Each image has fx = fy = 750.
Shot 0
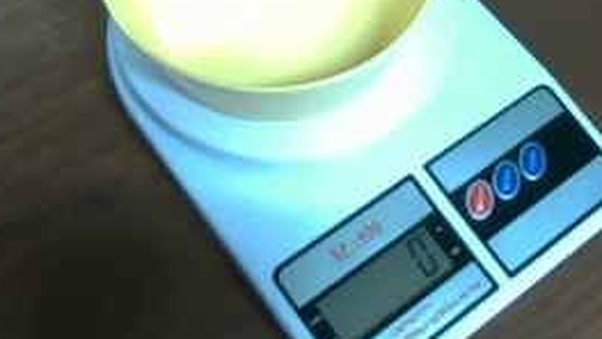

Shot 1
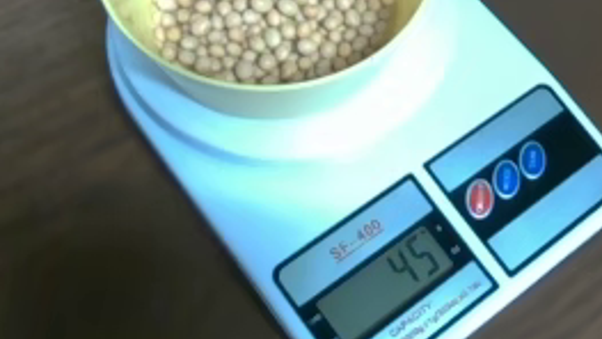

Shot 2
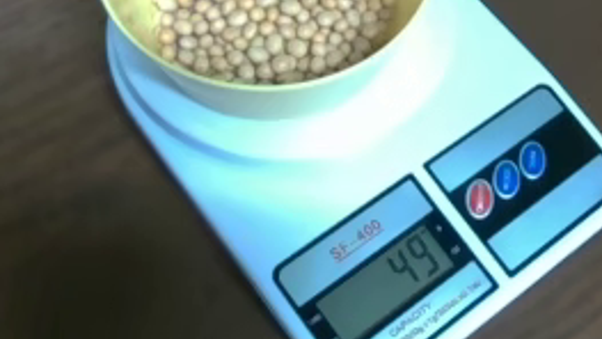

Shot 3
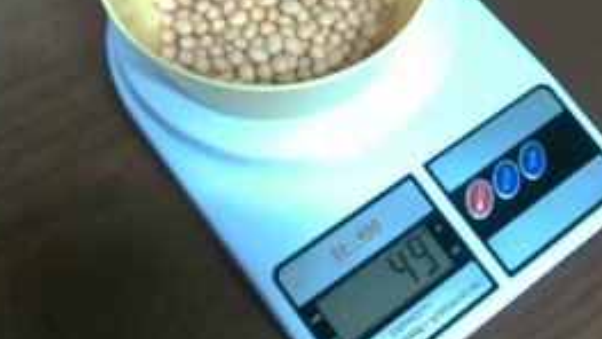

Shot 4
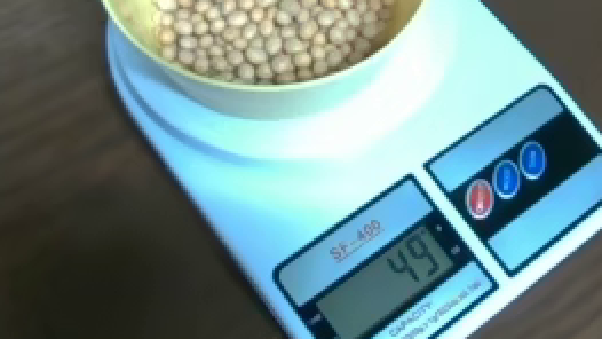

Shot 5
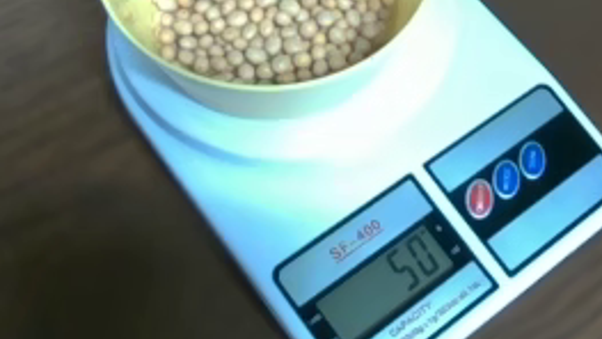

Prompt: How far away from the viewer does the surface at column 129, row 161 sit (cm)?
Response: 31.7

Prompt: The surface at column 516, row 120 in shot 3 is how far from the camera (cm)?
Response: 29.9

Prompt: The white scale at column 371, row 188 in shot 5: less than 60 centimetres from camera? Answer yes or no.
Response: yes

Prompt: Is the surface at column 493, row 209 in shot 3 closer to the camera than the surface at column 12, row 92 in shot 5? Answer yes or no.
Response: yes

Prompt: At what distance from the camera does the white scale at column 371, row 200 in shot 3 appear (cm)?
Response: 28.4

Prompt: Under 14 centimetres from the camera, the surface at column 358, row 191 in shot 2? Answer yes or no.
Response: no

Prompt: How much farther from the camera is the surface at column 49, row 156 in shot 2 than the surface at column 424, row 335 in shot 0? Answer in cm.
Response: 4.9

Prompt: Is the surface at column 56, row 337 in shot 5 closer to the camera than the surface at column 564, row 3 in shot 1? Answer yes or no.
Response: yes

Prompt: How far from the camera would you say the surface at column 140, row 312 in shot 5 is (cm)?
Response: 29.0

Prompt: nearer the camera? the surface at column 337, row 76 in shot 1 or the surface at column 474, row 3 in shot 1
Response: surface at column 337, row 76 in shot 1

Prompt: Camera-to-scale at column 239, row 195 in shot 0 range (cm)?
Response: 28.6

